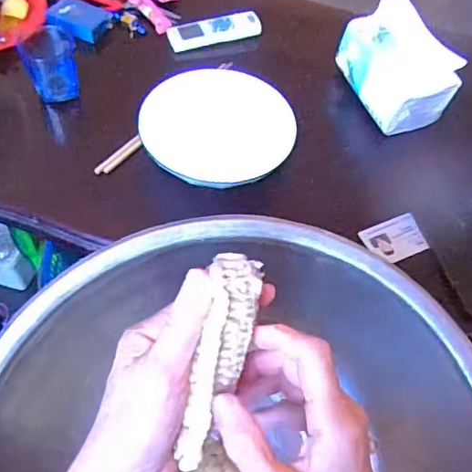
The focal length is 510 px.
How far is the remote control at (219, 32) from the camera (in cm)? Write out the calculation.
Edges: (167, 40), (260, 21)
Physical size across the line of sight: about 15.2 cm
Size in pixels = sqrt((260 - 167)^2 + (40 - 21)^2) = 95 px
Depth = focal length * physical size / size in pixels = 510 * 15.2 / 95 = 81.6 cm
